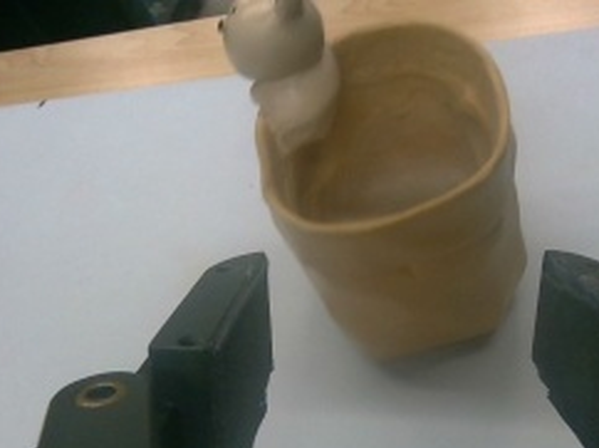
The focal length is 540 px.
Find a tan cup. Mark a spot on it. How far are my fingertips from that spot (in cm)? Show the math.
Where the fingertips would meet: pixel (407, 338), depth ≈ 11.2 cm
Tan cup: pixel (434, 100), depth ≈ 17.2 cm
Forward = object depth - fingertip depth = 17.2 - 11.2 = 6.0 cm
Right of the fingertips ≈ 1.4 cm
Down from the fingertips ≈ -7.2 cm
Distance = √(forward² + right² + down²) = √(6.0² + 1.4² + (-7.2)²) = 9.5 cm
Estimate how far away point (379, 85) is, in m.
0.173
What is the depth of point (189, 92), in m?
0.302
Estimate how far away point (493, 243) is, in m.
0.141
